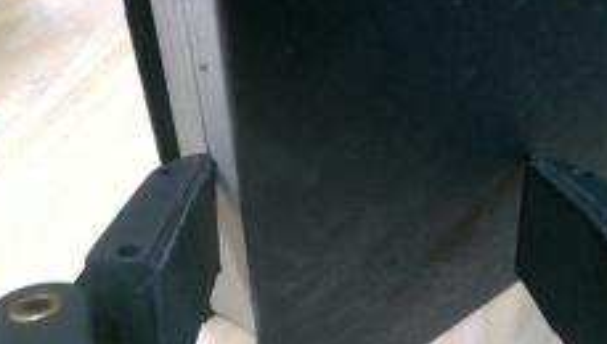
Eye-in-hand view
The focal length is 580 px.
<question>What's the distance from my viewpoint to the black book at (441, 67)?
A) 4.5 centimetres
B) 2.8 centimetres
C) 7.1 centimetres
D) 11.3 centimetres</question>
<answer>C</answer>
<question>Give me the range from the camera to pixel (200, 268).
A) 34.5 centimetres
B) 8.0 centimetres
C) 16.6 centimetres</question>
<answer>B</answer>
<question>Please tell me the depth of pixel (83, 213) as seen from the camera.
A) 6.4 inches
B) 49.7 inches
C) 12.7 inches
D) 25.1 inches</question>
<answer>A</answer>
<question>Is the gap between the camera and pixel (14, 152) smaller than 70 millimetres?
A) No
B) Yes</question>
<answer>A</answer>
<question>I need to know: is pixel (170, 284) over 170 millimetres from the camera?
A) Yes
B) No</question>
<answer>B</answer>
